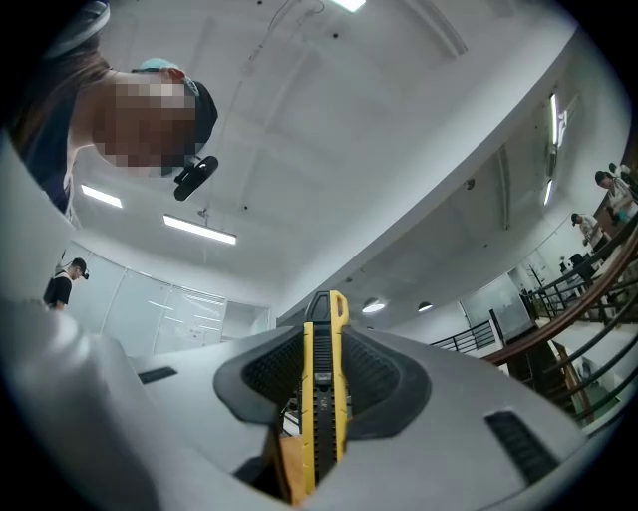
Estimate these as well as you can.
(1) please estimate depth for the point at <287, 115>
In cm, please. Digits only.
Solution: 166
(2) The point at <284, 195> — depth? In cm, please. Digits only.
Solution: 261
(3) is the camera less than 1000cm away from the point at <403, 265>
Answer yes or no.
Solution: yes
